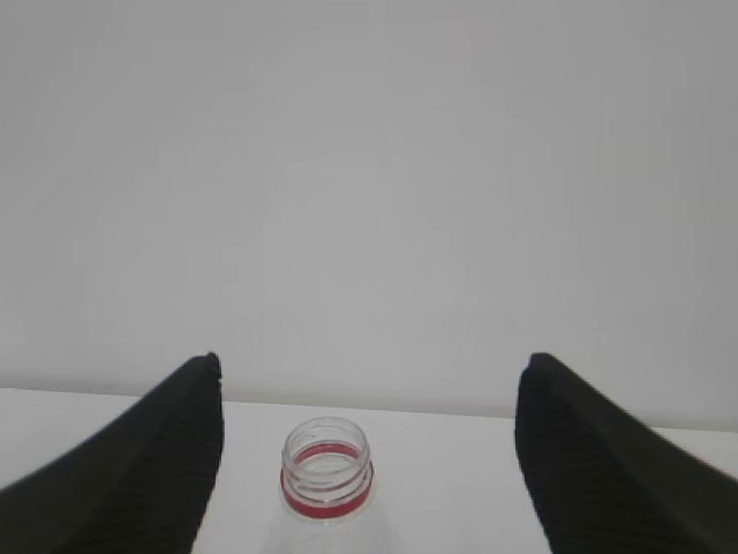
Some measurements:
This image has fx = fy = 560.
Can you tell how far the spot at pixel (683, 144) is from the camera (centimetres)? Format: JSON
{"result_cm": 42.4}

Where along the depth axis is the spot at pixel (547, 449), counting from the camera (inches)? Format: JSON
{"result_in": 4.0}

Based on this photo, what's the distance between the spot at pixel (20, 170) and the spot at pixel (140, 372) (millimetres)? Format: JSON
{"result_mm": 219}

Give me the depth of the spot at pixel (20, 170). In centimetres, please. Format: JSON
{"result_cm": 48.5}

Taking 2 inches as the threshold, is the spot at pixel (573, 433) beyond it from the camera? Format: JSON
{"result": true}

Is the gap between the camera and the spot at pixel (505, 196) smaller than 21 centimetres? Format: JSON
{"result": false}

